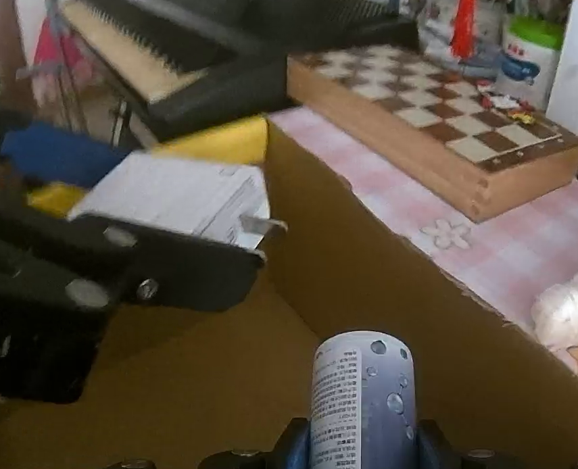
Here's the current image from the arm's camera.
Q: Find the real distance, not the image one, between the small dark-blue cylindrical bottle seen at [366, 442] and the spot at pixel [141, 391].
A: 183 millimetres
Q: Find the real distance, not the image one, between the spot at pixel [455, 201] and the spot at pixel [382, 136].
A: 93 millimetres
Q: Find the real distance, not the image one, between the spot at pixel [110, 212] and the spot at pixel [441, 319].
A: 116 millimetres
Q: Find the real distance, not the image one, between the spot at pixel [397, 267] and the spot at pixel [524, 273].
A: 186 millimetres
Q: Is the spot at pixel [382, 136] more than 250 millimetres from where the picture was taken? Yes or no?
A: Yes
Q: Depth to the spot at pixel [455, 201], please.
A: 379 millimetres
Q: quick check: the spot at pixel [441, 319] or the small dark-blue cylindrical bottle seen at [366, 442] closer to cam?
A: The small dark-blue cylindrical bottle seen at [366, 442]
